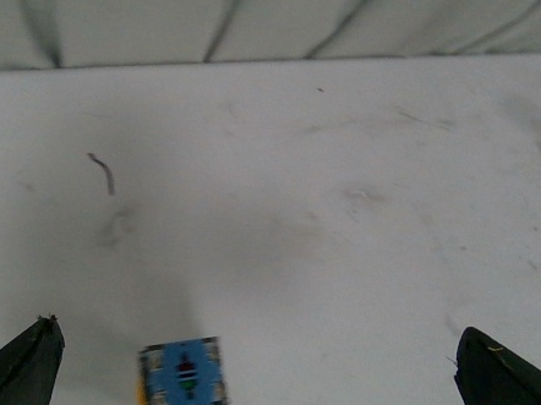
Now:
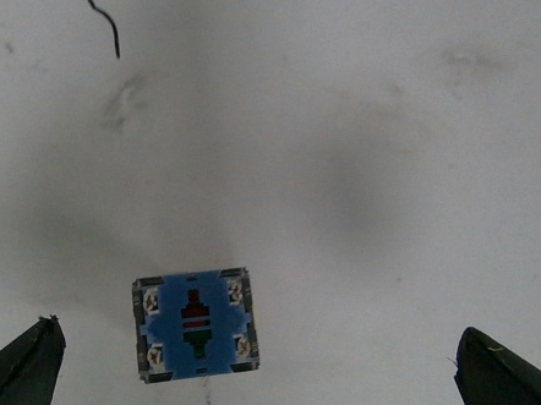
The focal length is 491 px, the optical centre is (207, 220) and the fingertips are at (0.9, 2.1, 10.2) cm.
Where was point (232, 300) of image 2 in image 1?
[209, 359]
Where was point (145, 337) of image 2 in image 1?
[149, 387]
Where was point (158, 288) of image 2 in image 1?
[161, 351]
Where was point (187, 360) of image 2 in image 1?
[182, 400]
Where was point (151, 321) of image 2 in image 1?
[155, 375]
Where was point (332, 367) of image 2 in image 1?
out of view
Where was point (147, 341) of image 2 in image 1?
[151, 391]
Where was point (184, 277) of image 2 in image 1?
[178, 343]
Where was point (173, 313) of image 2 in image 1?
[171, 369]
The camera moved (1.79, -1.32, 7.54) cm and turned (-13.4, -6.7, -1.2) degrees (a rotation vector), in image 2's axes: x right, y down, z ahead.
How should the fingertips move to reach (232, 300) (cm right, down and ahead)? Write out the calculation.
Same point in image 1: (209, 359)
Lens distortion: small
Without the rotation = (209, 359) rotated by (13.4, 6.7, 1.2) degrees = (264, 242)
Shift in y = 242 - 300 = -58 px
Pixels from centre = 242 - 220 = 22 px
Depth = (focal length * move down - pixels from centre * move ahead) / shift = (491 * (-1.32) - 22 * 7.54) / (-58) = (-648.12 - 165.88) / (-58) = -814 / (-58) = 14.0 cm
Right of the camera = (x - centre x) * depth / focal length = (232 - 207) * 14.0 / 491 = 0.7 cm
Down from the camera = (y - centre y) * depth / focal length = (300 - 220) * 14.0 / 491 = 2.3 cm
Offset = (right, down, depth) - fingertips = (0.7, 2.3, 14.0) - (0.9, 2.1, 10.2) = (-0.2, 0.2, 3.8) cm
Would the fingertips close on that exact spot? no
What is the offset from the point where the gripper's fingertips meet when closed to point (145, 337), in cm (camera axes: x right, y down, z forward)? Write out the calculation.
Same point in image 1: (149, 387)
Lens distortion: small
Without the rotation = (149, 387) rotated by (13.4, 6.7, 1.2) degrees = (206, 265)
Shift in y = 265 - 337 = -72 px
Pixels from centre = 265 - 220 = 45 px
Depth = (focal length * move down - pixels from centre * move ahead) / shift = (491 * (-1.32) - 45 * 7.54) / (-72) = (-648.12 - 339.3) / (-72) = -987.42 / (-72) = 13.7 cm
Right of the camera = (x - centre x) * depth / focal length = (145 - 207) * 13.7 / 491 = -1.7 cm
Down from the camera = (y - centre y) * depth / focal length = (337 - 220) * 13.7 / 491 = 3.3 cm
Offset = (right, down, depth) - fingertips = (-1.7, 3.3, 13.7) - (0.9, 2.1, 10.2) = (-2.6, 1.2, 3.5) cm
Would the fingertips close on that exact spot? no
